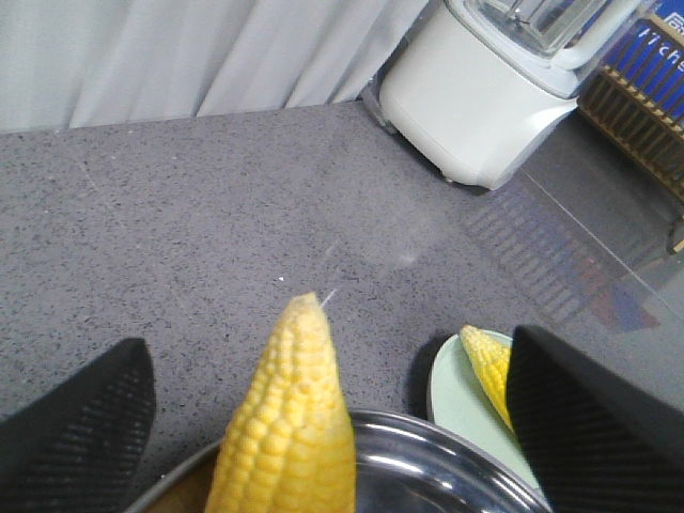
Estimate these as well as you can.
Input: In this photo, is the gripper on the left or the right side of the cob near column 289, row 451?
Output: right
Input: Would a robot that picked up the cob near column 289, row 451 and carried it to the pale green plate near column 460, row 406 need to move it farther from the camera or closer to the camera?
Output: farther
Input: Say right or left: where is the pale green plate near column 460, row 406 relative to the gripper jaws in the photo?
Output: right
